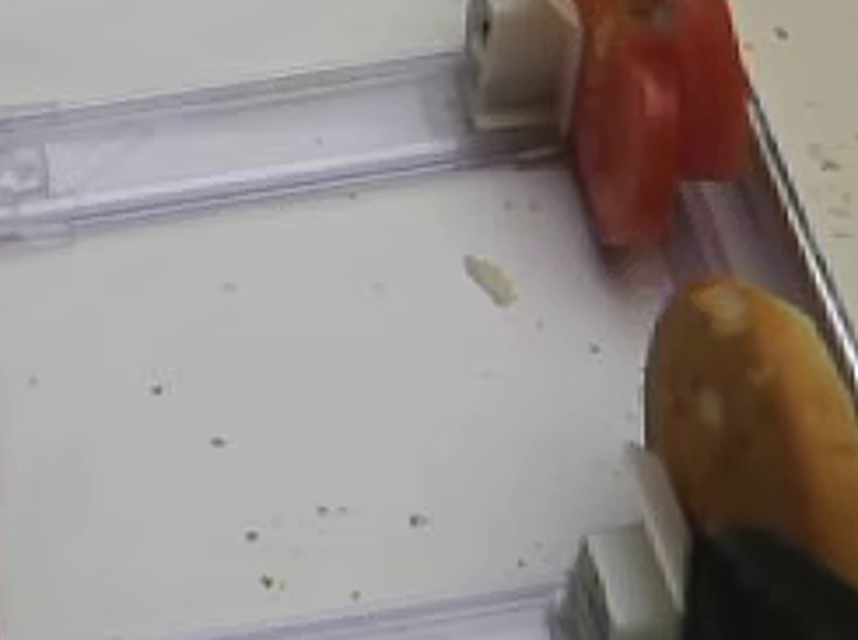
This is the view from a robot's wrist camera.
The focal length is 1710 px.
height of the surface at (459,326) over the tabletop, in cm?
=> It's 0.0 cm up.
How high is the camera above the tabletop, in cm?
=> The camera is at 32.5 cm.
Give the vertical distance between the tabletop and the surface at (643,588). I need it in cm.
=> It's 4.5 cm up.
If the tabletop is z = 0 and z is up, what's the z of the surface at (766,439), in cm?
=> It's 8.4 cm up.
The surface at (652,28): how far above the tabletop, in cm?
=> Its height is 5.2 cm.
